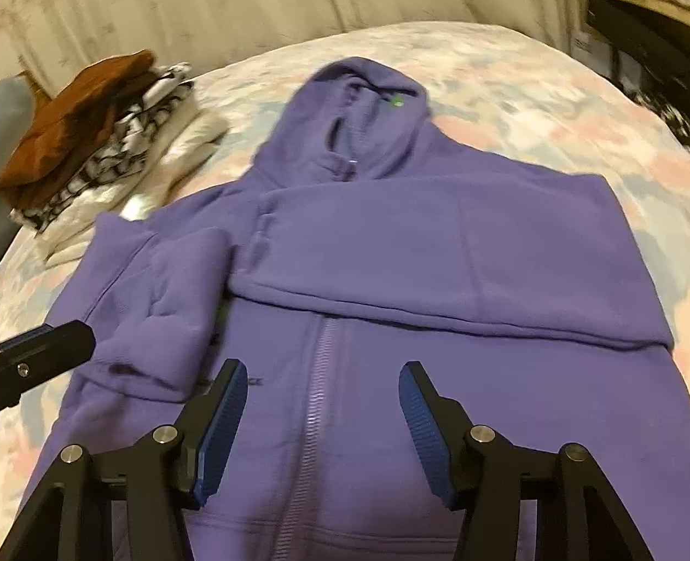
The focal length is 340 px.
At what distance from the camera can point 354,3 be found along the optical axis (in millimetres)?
986

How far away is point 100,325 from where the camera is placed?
0.25m

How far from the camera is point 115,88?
37.9cm

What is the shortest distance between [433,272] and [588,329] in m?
0.13

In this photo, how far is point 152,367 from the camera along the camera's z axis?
0.22m

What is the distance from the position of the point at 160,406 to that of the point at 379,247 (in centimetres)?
21.4

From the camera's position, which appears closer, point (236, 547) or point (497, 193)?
point (236, 547)

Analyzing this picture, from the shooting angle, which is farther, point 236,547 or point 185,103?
point 185,103

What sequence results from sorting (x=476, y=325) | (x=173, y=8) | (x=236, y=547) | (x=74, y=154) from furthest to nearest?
1. (x=173, y=8)
2. (x=74, y=154)
3. (x=476, y=325)
4. (x=236, y=547)

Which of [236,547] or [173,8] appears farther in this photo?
[173,8]

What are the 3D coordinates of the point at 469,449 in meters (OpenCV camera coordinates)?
(0.032, 0.042, 0.074)

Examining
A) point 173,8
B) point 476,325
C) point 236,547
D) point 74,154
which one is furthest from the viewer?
point 173,8

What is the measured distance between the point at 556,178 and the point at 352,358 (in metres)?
0.30

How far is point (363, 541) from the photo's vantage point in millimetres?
148

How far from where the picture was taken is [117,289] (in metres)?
0.28

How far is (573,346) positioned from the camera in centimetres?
20.6

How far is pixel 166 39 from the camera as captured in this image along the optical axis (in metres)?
1.08

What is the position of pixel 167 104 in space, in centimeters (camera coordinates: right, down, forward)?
(-29.2, -29.7, 45.5)

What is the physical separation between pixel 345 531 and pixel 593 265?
281 millimetres

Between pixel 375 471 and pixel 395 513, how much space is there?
2.9cm

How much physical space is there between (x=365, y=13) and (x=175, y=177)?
1.08 m

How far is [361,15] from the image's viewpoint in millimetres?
1026

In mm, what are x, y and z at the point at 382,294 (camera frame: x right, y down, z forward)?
(27, 10, 247)
